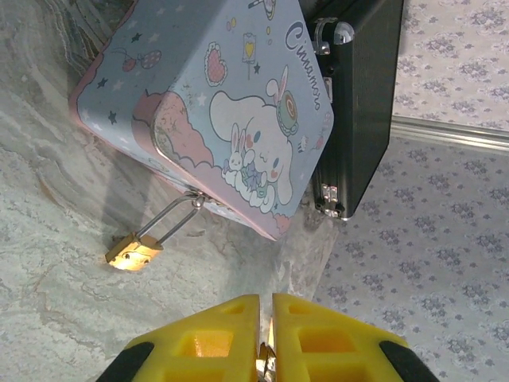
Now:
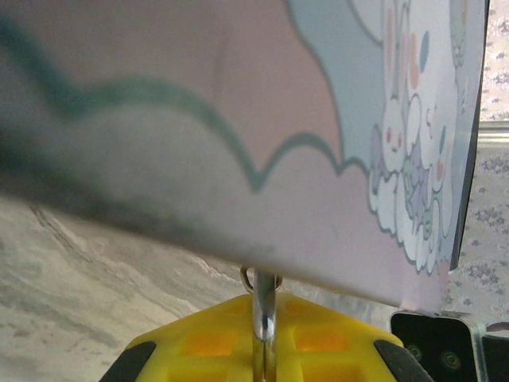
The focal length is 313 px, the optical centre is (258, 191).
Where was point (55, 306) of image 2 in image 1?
[113, 157]
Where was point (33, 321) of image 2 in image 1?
[106, 160]
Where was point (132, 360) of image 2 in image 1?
on the gripper
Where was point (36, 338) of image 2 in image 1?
[106, 168]
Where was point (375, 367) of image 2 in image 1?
on the gripper
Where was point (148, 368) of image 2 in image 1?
on the gripper
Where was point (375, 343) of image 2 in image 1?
on the gripper
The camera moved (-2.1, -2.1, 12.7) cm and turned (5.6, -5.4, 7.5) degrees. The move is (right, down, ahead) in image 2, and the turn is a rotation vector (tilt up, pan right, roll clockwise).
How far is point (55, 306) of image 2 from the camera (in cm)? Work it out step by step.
In image 1: (113, 157)
Lens distortion: small
Corrected for the turn = (113, 157) rotated by (-5.6, 5.4, -7.5) degrees = (147, 205)
Shift in y = 205 - 306 = -101 px
Pixels from centre = 205 - 191 = 14 px
Depth = (focal length * move down - pixels from centre * move ahead) / shift = (313 * (-2.1) - 14 * 12.7) / (-101) = (-657.3 - 177.8) / (-101) = -835.1 / (-101) = 8.3 cm
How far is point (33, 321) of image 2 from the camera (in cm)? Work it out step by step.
In image 1: (106, 160)
Lens distortion: small
Corrected for the turn = (106, 160) rotated by (-5.6, 5.4, -7.5) degrees = (141, 209)
Shift in y = 209 - 321 = -112 px
Pixels from centre = 209 - 191 = 18 px
Depth = (focal length * move down - pixels from centre * move ahead) / shift = (313 * (-2.1) - 18 * 12.7) / (-112) = (-657.3 - 228.6) / (-112) = -885.9 / (-112) = 7.9 cm
